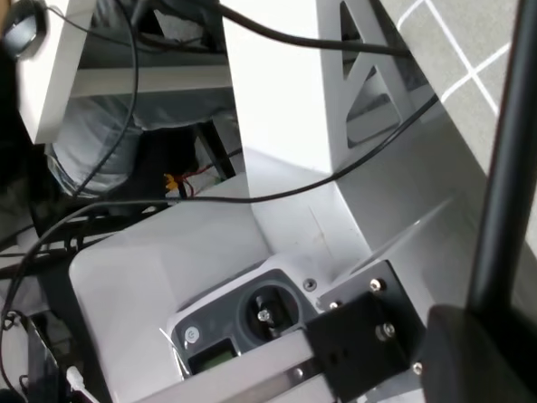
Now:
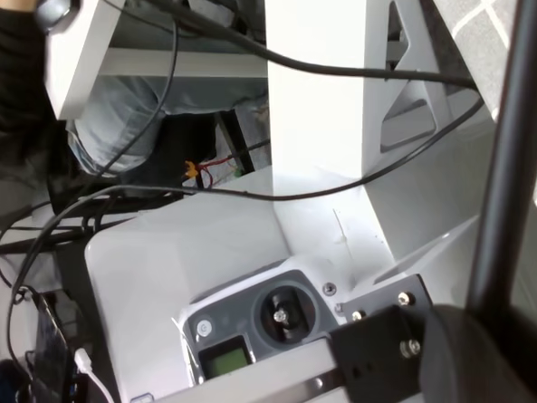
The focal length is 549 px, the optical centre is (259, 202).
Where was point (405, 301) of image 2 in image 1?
[376, 286]
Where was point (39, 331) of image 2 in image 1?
[30, 354]
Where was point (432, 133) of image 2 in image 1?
[397, 125]
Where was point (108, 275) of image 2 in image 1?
[94, 292]
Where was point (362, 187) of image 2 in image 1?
[334, 183]
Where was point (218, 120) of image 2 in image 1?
[197, 133]
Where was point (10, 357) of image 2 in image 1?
[5, 384]
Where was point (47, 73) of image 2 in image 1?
[20, 99]
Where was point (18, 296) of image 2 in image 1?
[7, 322]
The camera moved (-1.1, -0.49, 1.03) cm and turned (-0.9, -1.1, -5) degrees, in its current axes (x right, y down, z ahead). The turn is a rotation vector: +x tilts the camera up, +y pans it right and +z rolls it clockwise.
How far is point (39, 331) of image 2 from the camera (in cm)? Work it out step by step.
Same point in image 1: (30, 354)
Lens distortion: small
Corrected for the turn = (30, 354) rotated by (0.9, 1.1, 5) degrees = (31, 324)
Parallax in x = 31 - 39 = -8 px, too small to triangulate
Estimated depth ~ 52.9 cm
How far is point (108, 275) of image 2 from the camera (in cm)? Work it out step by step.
Same point in image 1: (94, 292)
Lens distortion: small
Corrected for the turn = (94, 292) rotated by (0.9, 1.1, 5) degrees = (99, 269)
Parallax in x = 99 - 108 = -9 px, too small to triangulate
Estimated depth ~ 52.6 cm
